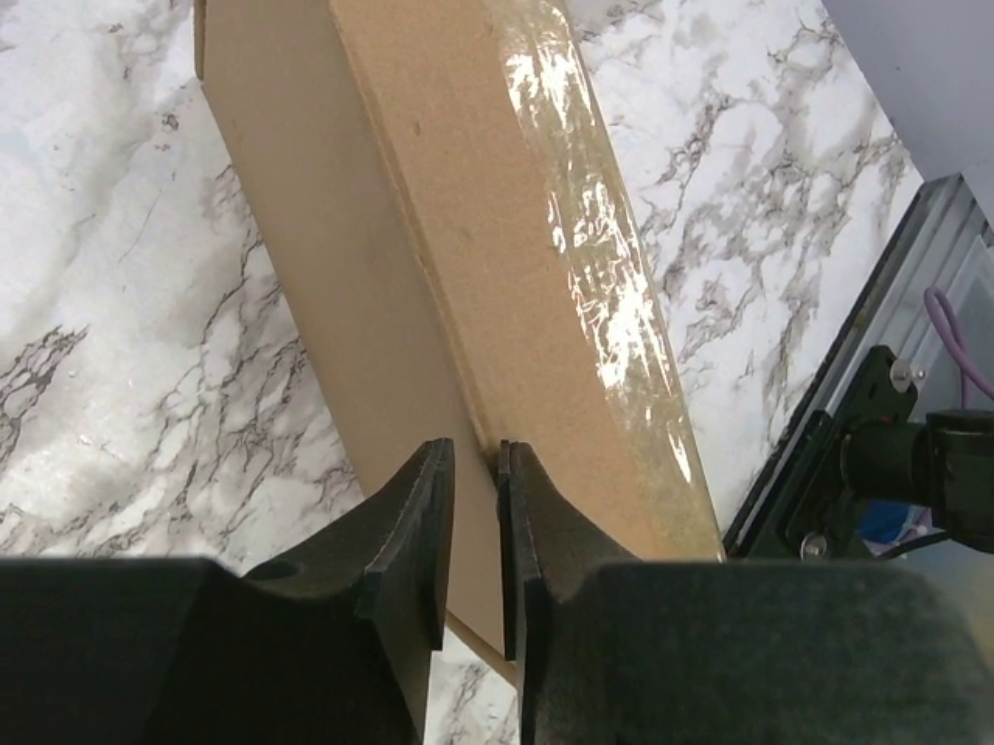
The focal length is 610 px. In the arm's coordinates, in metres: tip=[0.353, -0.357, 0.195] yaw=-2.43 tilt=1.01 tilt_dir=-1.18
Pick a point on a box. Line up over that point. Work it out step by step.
Box: pixel (426, 166)
Going straight down, the gripper lands at: (464, 455)
Gap right in the picture ≈ -0.014 m
Gap up in the picture ≈ 0.070 m
Picture right, in the arm's axes = (cos(yaw), sin(yaw)) = (cos(-2.43), sin(-2.43)) = (-0.757, -0.653)
Picture up, in the arm's axes = (-sin(yaw), cos(yaw)) = (0.653, -0.757)
Move = gap right × picture right + gap up × picture up = -0.014 × (-0.757, -0.653) + 0.070 × (0.653, -0.757) = (0.056, -0.044) m
Target = tip + move = (0.353, -0.357) + (0.056, -0.044) = (0.409, -0.401) m
Length of the move = √(0.056² + (-0.044)²) = 0.071 m
Lined up already (within 0.02 m)? 0.071 ≥ 0.02, so no
